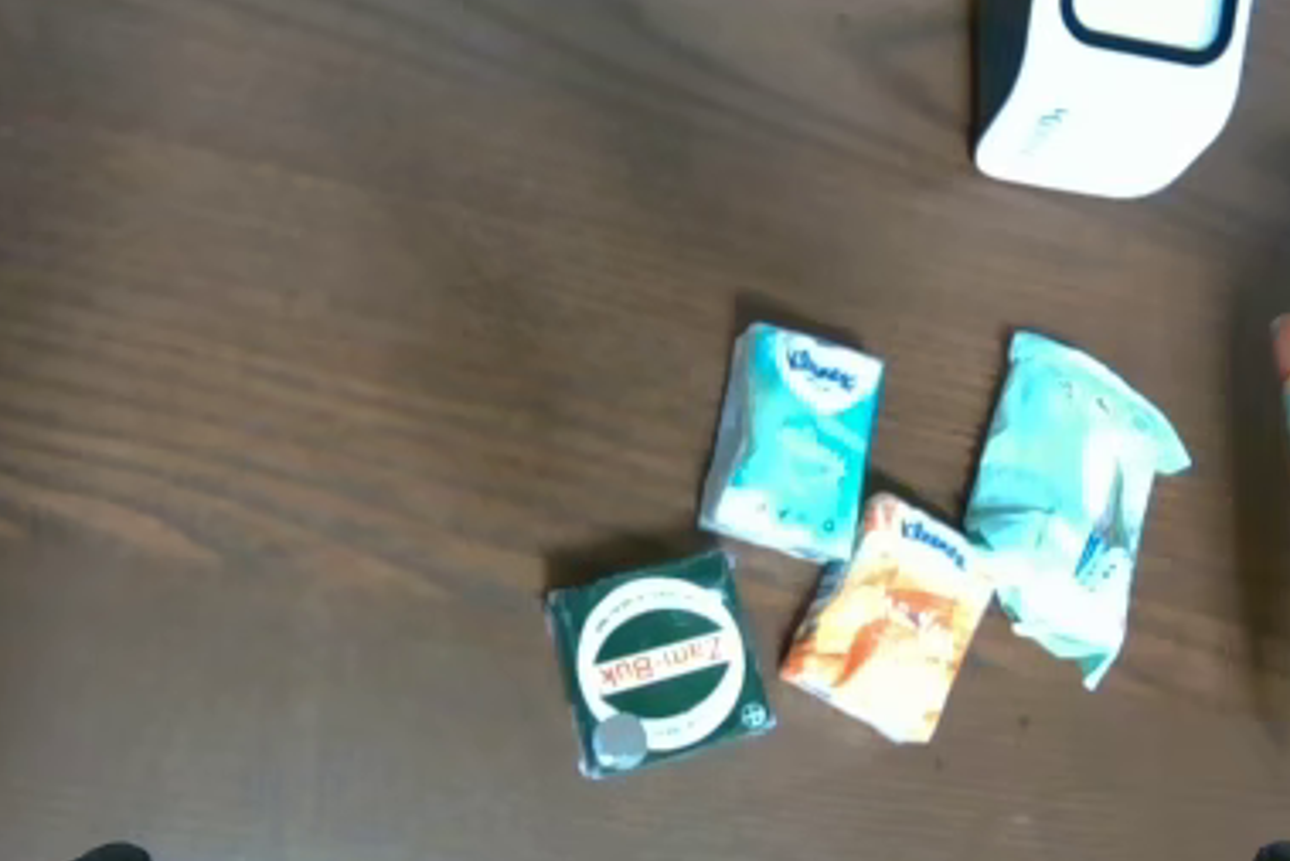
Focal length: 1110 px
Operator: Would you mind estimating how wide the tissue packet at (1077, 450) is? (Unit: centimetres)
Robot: approx. 6.0cm
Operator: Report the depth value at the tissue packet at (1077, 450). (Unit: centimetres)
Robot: approx. 39.9cm
